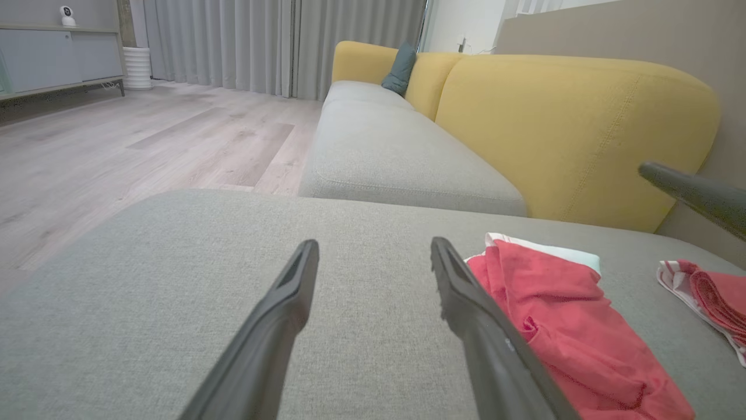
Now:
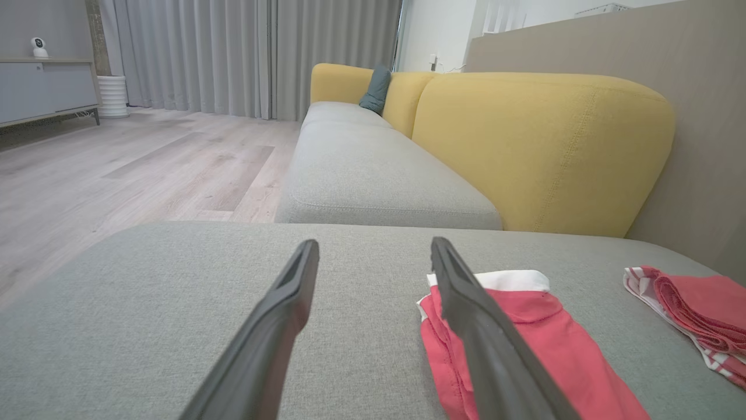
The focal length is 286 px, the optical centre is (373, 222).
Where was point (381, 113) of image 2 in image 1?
[404, 94]
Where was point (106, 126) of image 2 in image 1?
[130, 98]
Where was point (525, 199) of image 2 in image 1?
[554, 187]
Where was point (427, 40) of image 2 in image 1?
[456, 20]
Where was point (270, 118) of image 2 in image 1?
[291, 96]
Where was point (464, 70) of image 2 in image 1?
[494, 52]
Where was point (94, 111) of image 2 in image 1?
[119, 82]
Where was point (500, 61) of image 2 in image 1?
[533, 44]
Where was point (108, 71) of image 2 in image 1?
[133, 42]
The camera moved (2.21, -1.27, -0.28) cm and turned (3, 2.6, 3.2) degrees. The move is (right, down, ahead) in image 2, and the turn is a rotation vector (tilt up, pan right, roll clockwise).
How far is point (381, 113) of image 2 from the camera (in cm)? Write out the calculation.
Same point in image 1: (404, 94)
Lens distortion: small
With the camera's turn undone = (404, 94) rotated by (-3, -2.6, -3.2) degrees = (384, 111)
Shift in x = 384 − 381 = 3 px, too small to triangulate
Estimated depth ≈ 236.8 cm
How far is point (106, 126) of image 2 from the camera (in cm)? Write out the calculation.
Same point in image 1: (130, 98)
Lens distortion: too large to triangulate
Estimated depth ≈ 227.0 cm
